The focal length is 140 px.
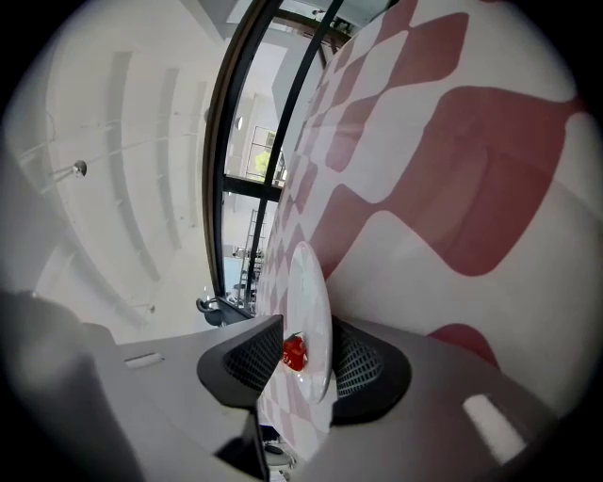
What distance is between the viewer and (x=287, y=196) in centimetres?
34.9

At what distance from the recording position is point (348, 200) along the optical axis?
11.7 centimetres

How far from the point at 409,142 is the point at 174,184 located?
523.1 cm

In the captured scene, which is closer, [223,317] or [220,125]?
[220,125]

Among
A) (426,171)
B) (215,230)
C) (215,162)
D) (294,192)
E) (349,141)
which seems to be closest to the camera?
(426,171)

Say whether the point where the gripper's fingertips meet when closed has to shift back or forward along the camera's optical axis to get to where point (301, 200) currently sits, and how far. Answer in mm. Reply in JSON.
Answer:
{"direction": "forward", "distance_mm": 132}

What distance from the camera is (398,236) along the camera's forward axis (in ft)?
0.228

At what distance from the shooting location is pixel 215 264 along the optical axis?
2.268ft

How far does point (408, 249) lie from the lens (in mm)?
63

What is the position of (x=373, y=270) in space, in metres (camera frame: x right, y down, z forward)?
(0.044, 0.016, 0.083)

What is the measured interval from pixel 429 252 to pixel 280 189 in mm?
539

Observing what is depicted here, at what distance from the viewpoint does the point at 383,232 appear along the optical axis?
0.079m

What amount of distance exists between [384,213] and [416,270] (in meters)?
0.039

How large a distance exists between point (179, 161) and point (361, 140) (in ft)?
16.946

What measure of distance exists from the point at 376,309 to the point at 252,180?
0.564 meters

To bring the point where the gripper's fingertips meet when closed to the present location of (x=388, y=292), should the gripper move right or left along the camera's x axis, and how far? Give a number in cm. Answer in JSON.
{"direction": "right", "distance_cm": 5.5}

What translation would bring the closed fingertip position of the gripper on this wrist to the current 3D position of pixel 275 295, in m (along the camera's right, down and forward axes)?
(-0.057, 0.069, 0.222)

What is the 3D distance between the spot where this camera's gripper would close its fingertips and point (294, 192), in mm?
250

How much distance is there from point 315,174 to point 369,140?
111 millimetres

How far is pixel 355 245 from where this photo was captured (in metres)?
0.102

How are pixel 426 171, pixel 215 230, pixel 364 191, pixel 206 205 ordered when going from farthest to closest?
pixel 215 230
pixel 206 205
pixel 364 191
pixel 426 171

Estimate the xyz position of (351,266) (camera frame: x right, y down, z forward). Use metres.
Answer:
(0.037, 0.017, 0.103)

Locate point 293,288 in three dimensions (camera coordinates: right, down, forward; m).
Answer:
(-0.011, 0.055, 0.172)

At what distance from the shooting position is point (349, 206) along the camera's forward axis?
0.115 metres

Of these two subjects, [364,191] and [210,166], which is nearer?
[364,191]

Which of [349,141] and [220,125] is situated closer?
[349,141]

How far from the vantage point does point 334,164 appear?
147mm
